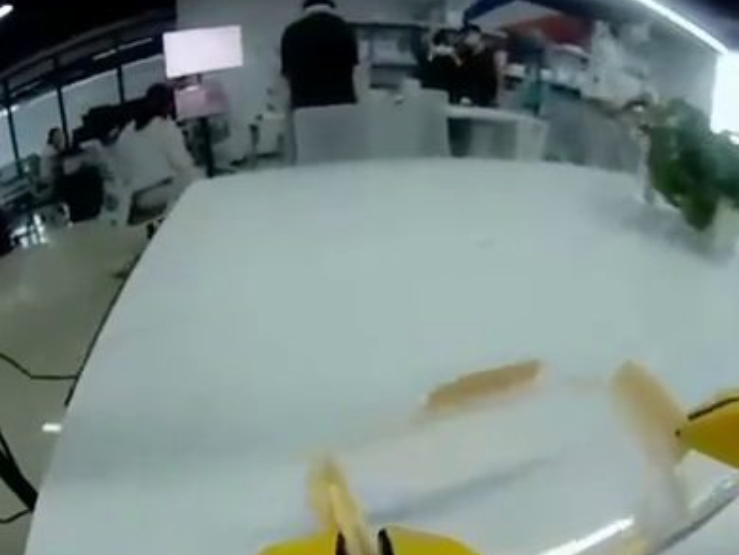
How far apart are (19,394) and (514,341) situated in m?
2.294

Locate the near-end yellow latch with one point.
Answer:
(345, 521)

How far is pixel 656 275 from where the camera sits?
0.553 m

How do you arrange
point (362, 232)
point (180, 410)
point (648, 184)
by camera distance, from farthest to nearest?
point (648, 184), point (362, 232), point (180, 410)

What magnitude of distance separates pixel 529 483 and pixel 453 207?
0.625 metres

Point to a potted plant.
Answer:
(719,171)

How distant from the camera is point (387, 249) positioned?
0.632m

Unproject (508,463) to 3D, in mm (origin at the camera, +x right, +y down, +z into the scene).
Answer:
(106, 134, 264)

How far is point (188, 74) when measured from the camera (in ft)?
7.965

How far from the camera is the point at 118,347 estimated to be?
41.6 centimetres

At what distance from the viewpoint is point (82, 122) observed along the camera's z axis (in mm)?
3483

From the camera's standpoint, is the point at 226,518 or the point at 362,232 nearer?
the point at 226,518

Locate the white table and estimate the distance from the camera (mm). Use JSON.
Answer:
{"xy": [368, 268], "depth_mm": 569}

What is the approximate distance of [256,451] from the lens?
283mm

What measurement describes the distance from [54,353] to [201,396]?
2142 mm

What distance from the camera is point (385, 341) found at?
410 millimetres

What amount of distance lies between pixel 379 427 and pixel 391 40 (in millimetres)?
5039

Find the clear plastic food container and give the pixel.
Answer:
(501, 463)

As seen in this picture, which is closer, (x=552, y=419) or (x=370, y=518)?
(x=370, y=518)

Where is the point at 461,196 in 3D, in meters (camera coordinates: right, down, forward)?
(0.201, -0.183, 0.863)

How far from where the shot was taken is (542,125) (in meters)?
2.757
